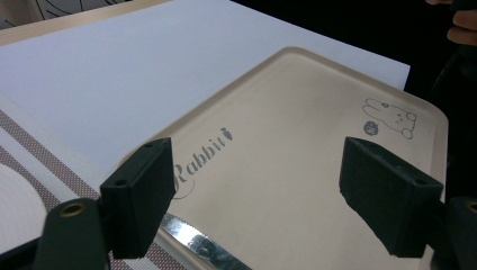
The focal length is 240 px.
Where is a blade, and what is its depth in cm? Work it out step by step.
Location: (197, 242)
Edges: (198, 254), (209, 239)
Apparent size = √((209 - 198)² + (254 - 239)²) = 19 px
Physical size ≈ 1.4 cm
Depth = focal length · physical size / apparent size = 240 · 1.4 / 19 = 17.7 cm
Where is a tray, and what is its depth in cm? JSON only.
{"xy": [259, 138], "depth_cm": 27.4}
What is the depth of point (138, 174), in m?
0.072
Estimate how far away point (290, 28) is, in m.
0.536
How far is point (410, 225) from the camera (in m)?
0.069
